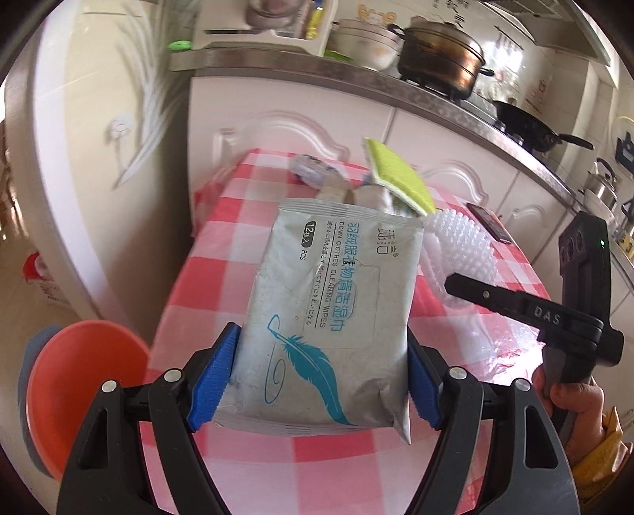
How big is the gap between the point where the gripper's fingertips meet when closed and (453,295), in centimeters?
12.2

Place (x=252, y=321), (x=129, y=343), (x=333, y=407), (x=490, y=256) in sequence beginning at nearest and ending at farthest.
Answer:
(x=333, y=407)
(x=252, y=321)
(x=490, y=256)
(x=129, y=343)

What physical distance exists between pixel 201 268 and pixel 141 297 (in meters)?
0.419

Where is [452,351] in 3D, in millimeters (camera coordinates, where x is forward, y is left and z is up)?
(197, -127, -85)

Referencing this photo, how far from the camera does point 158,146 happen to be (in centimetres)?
41.2

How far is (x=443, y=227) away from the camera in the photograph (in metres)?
0.189

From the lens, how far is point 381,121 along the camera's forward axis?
411 millimetres

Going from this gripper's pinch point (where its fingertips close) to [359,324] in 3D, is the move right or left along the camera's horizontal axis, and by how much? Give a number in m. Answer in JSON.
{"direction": "right", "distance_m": 0.018}

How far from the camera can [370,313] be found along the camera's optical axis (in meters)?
0.104

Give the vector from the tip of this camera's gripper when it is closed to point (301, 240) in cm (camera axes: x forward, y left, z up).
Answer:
(0.7, 0.9, 4.7)

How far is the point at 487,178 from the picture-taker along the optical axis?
1.621 ft

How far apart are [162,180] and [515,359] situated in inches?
29.41

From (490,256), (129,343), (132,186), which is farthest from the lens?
(132,186)

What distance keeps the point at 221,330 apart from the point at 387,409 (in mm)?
133

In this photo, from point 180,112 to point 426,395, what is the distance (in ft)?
2.213

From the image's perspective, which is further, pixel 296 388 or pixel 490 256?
pixel 490 256

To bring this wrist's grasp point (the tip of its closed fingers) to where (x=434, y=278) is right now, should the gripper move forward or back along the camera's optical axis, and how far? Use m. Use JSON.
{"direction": "forward", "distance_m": 0.065}

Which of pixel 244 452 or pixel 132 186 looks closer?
pixel 244 452

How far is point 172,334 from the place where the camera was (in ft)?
0.506

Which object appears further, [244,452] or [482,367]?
[482,367]

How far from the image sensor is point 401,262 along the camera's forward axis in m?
0.116

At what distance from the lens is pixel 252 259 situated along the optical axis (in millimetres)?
227

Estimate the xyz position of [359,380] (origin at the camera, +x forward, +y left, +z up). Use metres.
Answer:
(0.089, -0.016, -0.048)

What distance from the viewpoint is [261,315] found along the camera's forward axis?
0.351 ft

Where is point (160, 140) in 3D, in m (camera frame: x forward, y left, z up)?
(0.405, 0.350, 0.267)

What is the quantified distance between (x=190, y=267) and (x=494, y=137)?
62.0cm

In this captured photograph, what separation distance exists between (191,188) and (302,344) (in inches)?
20.26
